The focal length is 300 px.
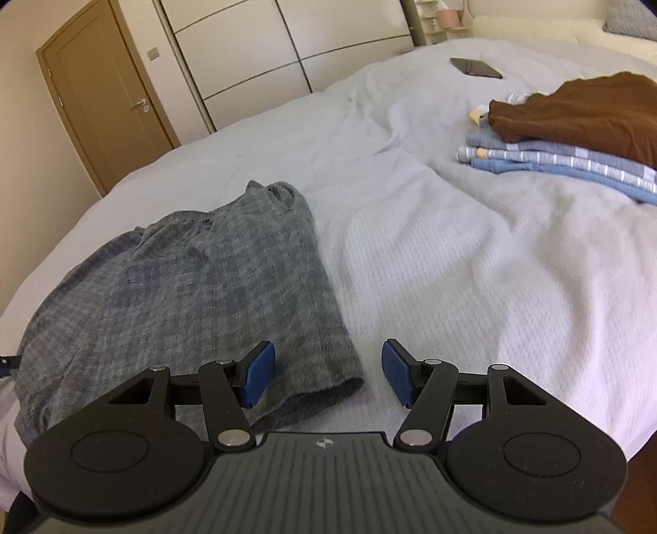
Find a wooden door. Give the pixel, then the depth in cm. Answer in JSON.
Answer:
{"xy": [103, 95], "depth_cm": 172.7}

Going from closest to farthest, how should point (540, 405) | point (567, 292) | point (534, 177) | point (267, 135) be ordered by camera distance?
point (540, 405), point (567, 292), point (534, 177), point (267, 135)

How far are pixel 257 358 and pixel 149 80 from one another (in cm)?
244.9

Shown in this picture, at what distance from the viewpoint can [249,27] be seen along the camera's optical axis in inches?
59.15

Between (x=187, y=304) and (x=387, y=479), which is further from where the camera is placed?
(x=187, y=304)

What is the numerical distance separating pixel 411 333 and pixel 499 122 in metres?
0.24

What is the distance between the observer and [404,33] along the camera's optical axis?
5.211ft

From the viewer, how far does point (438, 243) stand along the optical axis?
203mm

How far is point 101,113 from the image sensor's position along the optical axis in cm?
182.1

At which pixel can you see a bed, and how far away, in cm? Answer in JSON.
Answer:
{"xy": [411, 255], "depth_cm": 20.3}

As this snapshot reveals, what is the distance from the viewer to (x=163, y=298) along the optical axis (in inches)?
9.68

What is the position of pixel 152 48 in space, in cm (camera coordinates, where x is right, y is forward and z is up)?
(-123.6, 148.3, 162.5)

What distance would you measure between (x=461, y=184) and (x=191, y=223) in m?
0.32

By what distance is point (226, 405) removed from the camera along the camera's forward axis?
69 millimetres

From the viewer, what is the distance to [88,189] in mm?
2080

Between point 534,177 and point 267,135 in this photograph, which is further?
point 267,135

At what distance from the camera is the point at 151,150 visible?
2126mm

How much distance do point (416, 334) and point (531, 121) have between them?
24.4 cm

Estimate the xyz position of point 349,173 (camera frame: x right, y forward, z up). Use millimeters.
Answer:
(32, 379, 128)
